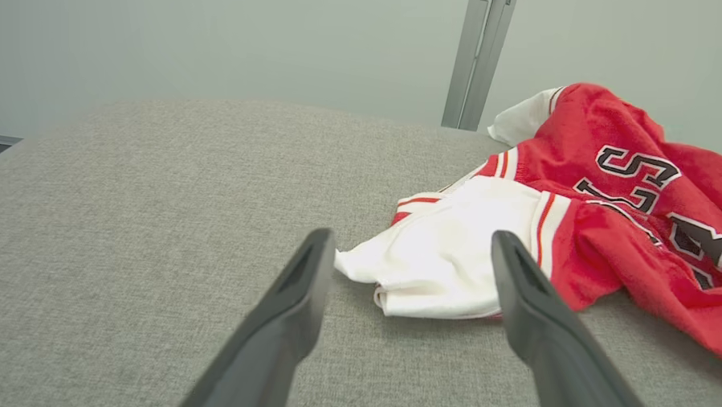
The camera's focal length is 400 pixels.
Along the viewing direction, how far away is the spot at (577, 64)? 667 millimetres
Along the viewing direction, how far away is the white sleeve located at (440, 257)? 204 millimetres
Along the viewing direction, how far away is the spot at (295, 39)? 704 millimetres
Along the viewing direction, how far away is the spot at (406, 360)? 187 millimetres
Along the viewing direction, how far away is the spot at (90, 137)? 346 millimetres
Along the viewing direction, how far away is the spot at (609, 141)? 291 millimetres
